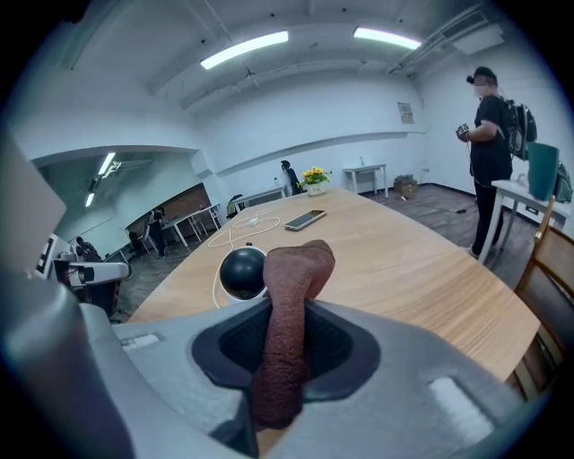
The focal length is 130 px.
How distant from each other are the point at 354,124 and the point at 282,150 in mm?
1732

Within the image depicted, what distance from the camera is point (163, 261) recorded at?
8.838ft

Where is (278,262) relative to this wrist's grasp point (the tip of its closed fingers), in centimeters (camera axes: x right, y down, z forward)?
(-0.2, -2.8, 0.3)

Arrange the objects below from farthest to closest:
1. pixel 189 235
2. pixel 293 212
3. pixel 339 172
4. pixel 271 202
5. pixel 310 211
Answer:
pixel 189 235, pixel 339 172, pixel 271 202, pixel 293 212, pixel 310 211

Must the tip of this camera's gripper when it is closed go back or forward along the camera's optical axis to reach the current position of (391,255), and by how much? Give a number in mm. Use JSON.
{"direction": "forward", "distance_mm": 112}

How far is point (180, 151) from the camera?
217.3 centimetres

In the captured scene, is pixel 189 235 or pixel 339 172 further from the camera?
pixel 189 235

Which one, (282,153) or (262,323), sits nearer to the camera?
(262,323)

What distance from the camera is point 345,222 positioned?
1.293ft

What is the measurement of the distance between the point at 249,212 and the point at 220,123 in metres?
3.05

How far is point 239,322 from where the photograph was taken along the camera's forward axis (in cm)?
6.6

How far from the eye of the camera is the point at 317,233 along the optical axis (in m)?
0.38

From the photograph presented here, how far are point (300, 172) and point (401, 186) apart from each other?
8.036 ft

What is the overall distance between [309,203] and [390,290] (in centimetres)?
59.4

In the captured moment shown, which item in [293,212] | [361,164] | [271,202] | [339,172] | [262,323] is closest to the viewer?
[262,323]

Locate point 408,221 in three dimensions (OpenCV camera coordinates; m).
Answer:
(0.321, -0.026, 0.295)

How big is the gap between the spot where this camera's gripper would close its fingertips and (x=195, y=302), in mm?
252

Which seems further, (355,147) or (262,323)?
(355,147)

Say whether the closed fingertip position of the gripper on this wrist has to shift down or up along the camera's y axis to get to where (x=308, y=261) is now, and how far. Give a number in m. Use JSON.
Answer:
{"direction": "up", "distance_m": 0.028}

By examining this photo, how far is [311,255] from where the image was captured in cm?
11.4

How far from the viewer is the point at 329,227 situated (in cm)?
39.8

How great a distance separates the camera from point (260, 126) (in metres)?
2.50

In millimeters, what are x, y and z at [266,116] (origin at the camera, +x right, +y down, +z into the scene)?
(-482, -2494, 2391)

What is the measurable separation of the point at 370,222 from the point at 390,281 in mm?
219

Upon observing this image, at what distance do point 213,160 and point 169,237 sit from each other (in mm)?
3185

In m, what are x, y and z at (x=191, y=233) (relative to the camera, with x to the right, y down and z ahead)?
(-3.047, 0.067, 3.703)

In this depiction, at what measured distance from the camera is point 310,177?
31.54 inches
